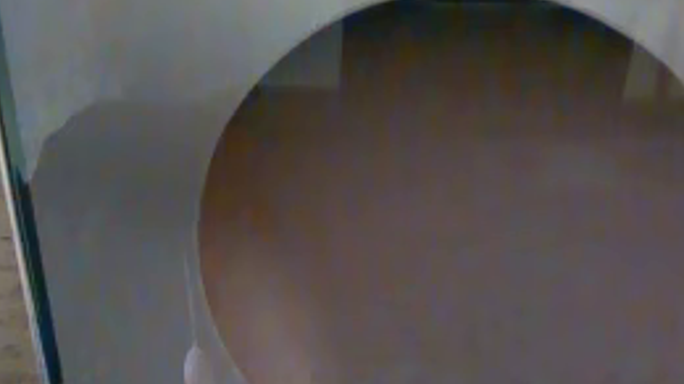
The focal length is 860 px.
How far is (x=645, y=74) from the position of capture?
0.233 ft

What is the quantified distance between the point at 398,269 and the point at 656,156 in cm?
2.5

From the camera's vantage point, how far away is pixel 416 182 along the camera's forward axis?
3.01 inches

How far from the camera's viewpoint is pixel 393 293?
8.0 cm

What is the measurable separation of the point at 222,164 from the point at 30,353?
1.23 inches

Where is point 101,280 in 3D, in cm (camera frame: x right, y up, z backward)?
(-2.2, -0.8, -8.3)

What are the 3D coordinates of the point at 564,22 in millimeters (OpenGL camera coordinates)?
(19, 14, -71)

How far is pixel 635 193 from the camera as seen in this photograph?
0.074 m

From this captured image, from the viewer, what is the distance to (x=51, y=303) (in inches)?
3.33

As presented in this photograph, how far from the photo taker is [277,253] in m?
0.080

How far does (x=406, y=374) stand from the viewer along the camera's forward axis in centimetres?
8.3

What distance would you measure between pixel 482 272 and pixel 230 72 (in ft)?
0.094

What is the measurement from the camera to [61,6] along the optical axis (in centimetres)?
7.6

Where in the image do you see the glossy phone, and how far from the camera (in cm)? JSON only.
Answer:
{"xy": [464, 230], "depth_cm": 7.7}
